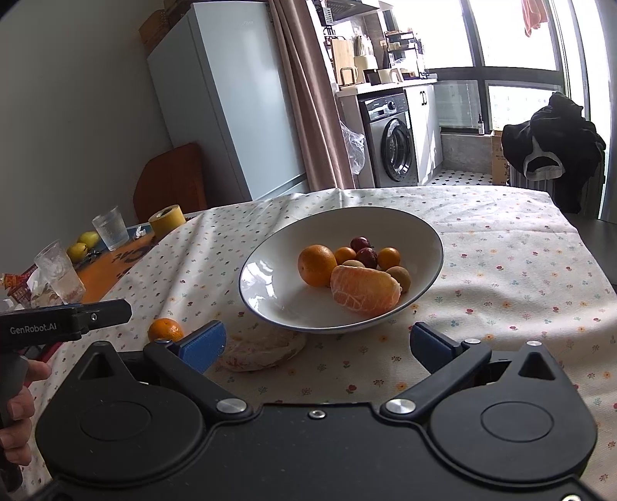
the spot at (385, 310) depth - 0.231 metres
farther item, the spot at (427, 205) vs the spot at (453, 140) - the spot at (453, 140)
nearest to cam (the spot at (263, 52)|the spot at (386, 17)) - the spot at (263, 52)
depth of the spot at (289, 46) - 1.008 metres
the spot at (175, 435) camera depth - 0.043 metres
